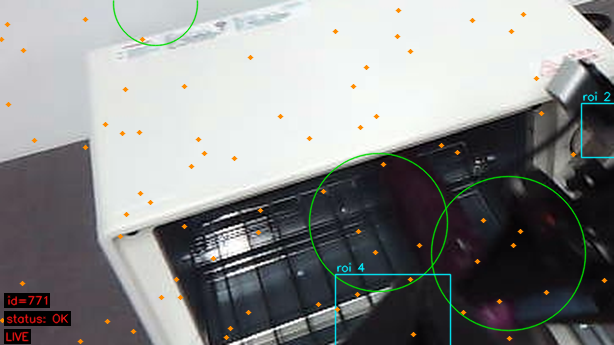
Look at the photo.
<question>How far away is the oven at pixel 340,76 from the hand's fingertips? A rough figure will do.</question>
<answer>43 centimetres</answer>
